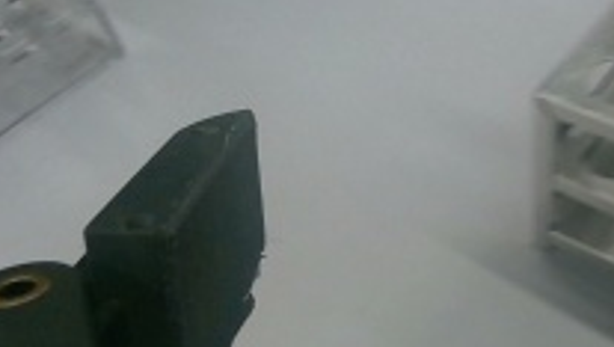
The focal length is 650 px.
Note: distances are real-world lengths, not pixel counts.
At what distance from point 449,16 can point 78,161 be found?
0.600ft

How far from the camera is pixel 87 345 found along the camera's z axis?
0.065m

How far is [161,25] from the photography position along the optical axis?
14.10 inches

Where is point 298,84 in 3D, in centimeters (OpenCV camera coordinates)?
(-0.3, -4.1, 30.2)

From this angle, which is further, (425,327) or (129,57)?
(129,57)

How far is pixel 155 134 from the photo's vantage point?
30.1 centimetres

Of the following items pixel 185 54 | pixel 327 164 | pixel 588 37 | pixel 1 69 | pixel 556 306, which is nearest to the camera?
pixel 588 37

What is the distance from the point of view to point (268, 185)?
26.6cm

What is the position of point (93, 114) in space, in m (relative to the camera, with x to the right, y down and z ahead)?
(-0.098, -0.028, 0.321)

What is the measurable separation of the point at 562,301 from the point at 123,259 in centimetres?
16.6

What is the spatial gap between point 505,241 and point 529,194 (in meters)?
0.023

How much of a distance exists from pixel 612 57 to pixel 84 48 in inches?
10.16

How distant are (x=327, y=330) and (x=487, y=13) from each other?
0.176 m

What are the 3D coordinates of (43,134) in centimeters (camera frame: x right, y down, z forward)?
(-11.9, -1.8, 31.8)

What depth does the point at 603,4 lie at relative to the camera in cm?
28.9

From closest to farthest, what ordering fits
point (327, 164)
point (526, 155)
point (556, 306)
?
point (556, 306) < point (526, 155) < point (327, 164)

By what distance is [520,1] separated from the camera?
304 mm

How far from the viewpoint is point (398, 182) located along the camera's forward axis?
250 millimetres

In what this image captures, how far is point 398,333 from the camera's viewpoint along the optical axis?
209 millimetres

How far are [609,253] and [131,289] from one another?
0.163m

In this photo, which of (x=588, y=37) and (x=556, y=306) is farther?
(x=556, y=306)

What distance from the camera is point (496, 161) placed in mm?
245

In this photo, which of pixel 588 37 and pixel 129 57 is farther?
pixel 129 57
